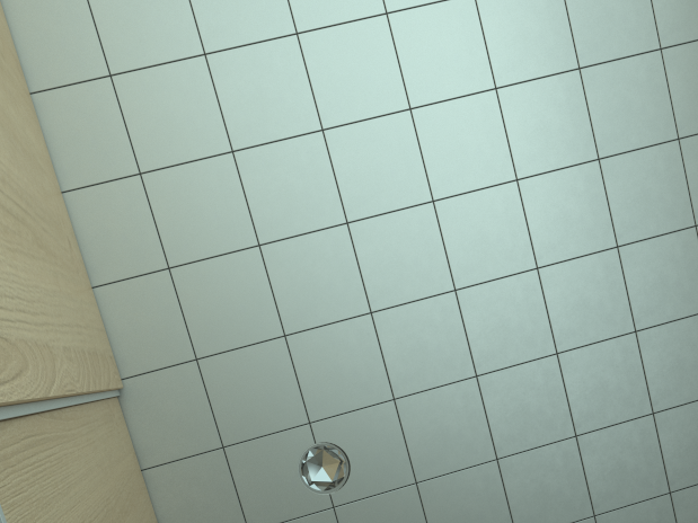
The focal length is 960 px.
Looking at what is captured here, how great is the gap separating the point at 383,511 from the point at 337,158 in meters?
1.27

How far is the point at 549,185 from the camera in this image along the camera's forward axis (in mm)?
3675

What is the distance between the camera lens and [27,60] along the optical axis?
349cm

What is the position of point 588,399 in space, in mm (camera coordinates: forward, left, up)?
(3608, -910, -511)

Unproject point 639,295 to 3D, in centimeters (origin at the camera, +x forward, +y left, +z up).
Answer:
(368, -110, -13)

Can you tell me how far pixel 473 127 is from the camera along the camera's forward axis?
366 centimetres

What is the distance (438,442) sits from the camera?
352cm

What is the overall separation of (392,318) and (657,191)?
112 cm

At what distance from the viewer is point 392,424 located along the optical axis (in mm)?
3502

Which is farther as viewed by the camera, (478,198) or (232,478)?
(478,198)

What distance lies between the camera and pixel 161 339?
3433 mm

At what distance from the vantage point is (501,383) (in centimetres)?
357

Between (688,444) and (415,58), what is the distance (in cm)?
176

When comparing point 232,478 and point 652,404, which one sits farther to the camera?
point 652,404

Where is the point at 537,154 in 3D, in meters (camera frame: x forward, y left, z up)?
(3.68, -0.69, 0.37)

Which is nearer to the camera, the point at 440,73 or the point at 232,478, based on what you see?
the point at 232,478

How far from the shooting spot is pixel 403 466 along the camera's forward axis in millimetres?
3488

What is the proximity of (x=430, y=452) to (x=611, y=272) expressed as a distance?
965mm

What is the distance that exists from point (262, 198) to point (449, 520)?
1.34 metres

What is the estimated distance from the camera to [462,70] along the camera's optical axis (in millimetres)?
3677

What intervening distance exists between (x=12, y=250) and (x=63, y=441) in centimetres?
41
